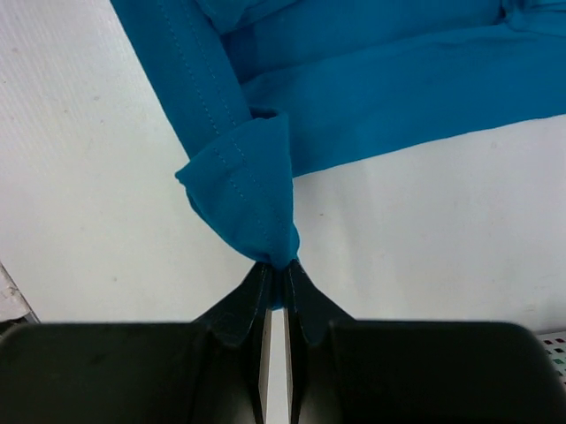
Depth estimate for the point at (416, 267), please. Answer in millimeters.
308 millimeters

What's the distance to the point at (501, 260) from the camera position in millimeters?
305 millimeters

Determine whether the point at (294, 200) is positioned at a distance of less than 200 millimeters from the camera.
Nope

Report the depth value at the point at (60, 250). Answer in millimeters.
306 millimeters

